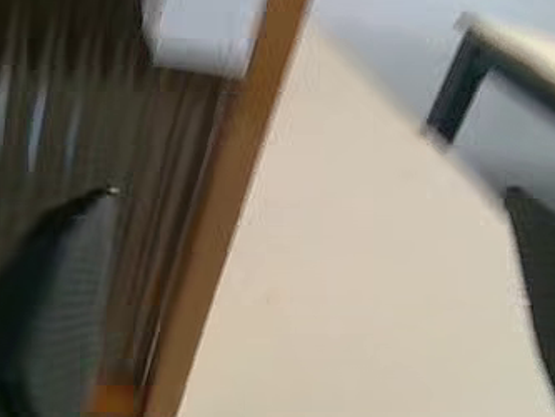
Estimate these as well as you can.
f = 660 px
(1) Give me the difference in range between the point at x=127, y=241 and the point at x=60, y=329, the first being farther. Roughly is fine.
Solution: Approx. 89 millimeters.
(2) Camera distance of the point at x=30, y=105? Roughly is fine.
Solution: Approx. 143 millimeters.
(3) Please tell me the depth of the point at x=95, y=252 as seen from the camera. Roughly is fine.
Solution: Approx. 100 millimeters.
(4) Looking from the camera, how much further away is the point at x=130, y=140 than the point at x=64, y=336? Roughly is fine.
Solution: Approx. 70 millimeters.
